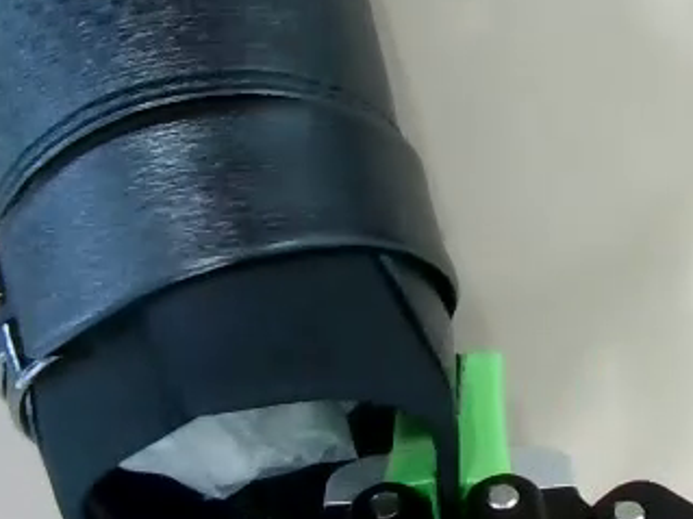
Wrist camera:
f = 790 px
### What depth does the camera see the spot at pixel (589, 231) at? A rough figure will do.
Roughly 19 cm.

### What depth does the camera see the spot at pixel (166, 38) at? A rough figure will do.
Roughly 11 cm.

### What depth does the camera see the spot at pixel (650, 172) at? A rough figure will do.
Roughly 19 cm.

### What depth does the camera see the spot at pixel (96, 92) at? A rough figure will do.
Roughly 11 cm.

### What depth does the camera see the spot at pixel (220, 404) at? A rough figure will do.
Roughly 10 cm.

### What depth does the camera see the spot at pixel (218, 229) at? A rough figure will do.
Roughly 10 cm.

